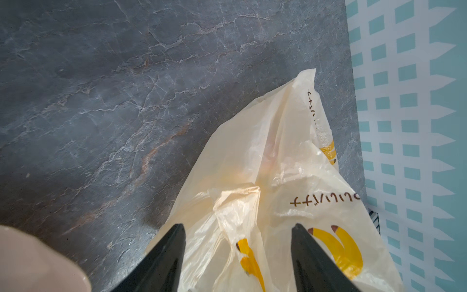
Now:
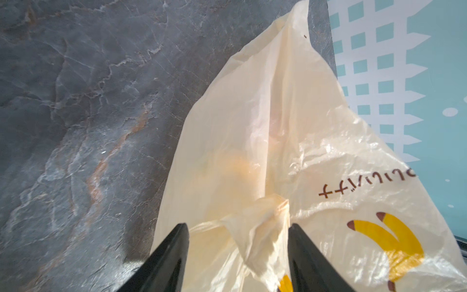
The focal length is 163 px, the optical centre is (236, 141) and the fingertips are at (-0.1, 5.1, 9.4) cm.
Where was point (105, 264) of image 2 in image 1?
[135, 219]
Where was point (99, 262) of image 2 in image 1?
[132, 215]
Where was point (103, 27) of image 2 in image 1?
[178, 71]
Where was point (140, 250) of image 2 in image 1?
[158, 219]
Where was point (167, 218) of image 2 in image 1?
[181, 201]
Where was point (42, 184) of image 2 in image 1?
[121, 151]
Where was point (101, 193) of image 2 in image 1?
[147, 168]
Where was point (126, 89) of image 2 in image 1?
[180, 107]
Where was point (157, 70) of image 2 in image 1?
[202, 99]
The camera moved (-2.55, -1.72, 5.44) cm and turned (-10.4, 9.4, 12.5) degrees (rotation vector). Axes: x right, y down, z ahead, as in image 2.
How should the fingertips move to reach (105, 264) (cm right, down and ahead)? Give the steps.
Match in image 1: (135, 219)
Lens distortion: small
Corrected for the turn = (135, 219) rotated by (10.4, -9.4, -12.5) degrees = (122, 215)
Parallax in y = 215 - 264 = -49 px
Pixels from centre = 215 - 141 = 74 px
Depth = (focal length * move down - pixels from centre * move ahead) / parallax = (163 * (-1.72) - 74 * 5.44) / (-49) = (-280.36 - 402.56) / (-49) = -682.92 / (-49) = 13.9 cm
Right of the camera: about -11.1 cm
Down from the camera: about 9.8 cm
Offset = (right, down, depth) - fingertips = (-11.1, 9.8, 13.9) - (-0.1, 5.1, 9.4) = (-11.0, 4.7, 4.5) cm
Would closing now pinch that exact spot? no
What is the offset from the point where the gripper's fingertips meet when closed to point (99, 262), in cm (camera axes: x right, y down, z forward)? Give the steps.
Match in image 1: (132, 215)
Lens distortion: small
Corrected for the turn = (132, 215) rotated by (10.4, -9.4, -12.5) degrees = (117, 212)
Parallax in y = 212 - 262 = -50 px
Pixels from centre = 212 - 141 = 71 px
Depth = (focal length * move down - pixels from centre * move ahead) / parallax = (163 * (-1.72) - 71 * 5.44) / (-50) = (-280.36 - 386.24) / (-50) = -666.6 / (-50) = 13.3 cm
Right of the camera: about -11.2 cm
Down from the camera: about 9.2 cm
Offset = (right, down, depth) - fingertips = (-11.2, 9.2, 13.3) - (-0.1, 5.1, 9.4) = (-11.1, 4.1, 3.9) cm
Would closing now pinch that exact spot? no
